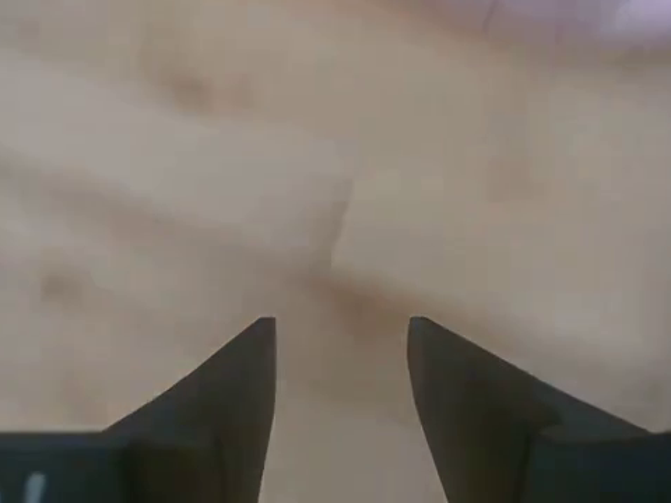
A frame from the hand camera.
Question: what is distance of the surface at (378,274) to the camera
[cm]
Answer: Around 17.9cm.

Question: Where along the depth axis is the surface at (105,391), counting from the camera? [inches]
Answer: Around 7.2in.

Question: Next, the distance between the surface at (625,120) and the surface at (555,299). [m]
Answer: Around 0.071m.

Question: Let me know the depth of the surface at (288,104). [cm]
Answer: Around 17.8cm.

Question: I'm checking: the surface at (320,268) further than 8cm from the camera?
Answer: Yes.

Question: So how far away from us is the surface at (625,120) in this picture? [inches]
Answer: Around 6.9in.

